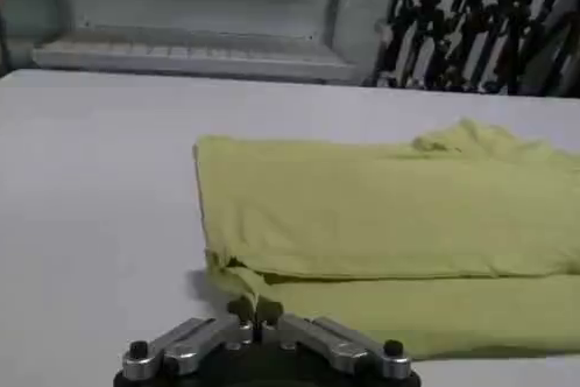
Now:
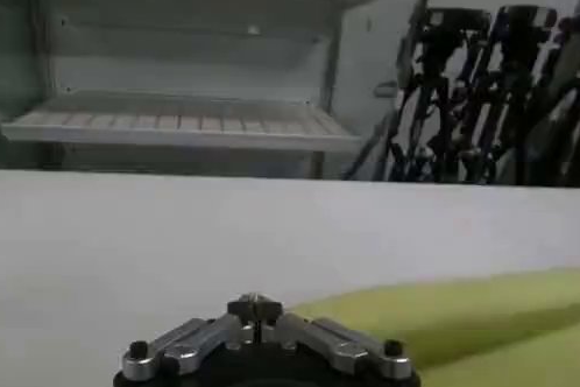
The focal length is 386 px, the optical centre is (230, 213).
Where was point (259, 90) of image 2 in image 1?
[265, 25]
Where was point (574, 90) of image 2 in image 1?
[569, 24]
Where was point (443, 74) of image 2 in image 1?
[438, 6]
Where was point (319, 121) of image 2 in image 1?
[320, 54]
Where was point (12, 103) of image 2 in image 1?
[39, 32]
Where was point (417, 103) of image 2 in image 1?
[413, 36]
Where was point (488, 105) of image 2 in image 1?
[484, 35]
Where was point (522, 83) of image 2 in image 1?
[519, 16]
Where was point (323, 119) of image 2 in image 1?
[324, 52]
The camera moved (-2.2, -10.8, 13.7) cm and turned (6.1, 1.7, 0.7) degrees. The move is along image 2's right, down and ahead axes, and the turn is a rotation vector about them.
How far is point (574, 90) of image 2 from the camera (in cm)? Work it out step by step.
Match in image 1: (569, 24)
Lens distortion: small
With the camera's turn undone = (569, 24) rotated by (-6.1, -1.7, -0.7) degrees = (533, 73)
Shift in x = 533 - 574 = -41 px
Pixels from centre = 533 - 230 = 303 px
Depth = (focal length · move right - pixels from centre · move ahead) / shift = (386 · (-2.2) - 303 · 13.7) / (-41) = (-849.2 - 4151.1) / (-41) = -5000.3 / (-41) = 122.0 cm
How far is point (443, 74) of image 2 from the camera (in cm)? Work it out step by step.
Match in image 1: (438, 6)
Lens distortion: small
With the camera's turn undone = (438, 6) rotated by (-6.1, -1.7, -0.7) degrees = (412, 57)
Shift in x = 412 - 443 = -31 px
Pixels from centre = 412 - 230 = 182 px
Depth = (focal length · move right - pixels from centre · move ahead) / shift = (386 · (-2.2) - 182 · 13.7) / (-31) = (-849.2 - 2493.4) / (-31) = -3342.6 / (-31) = 107.8 cm
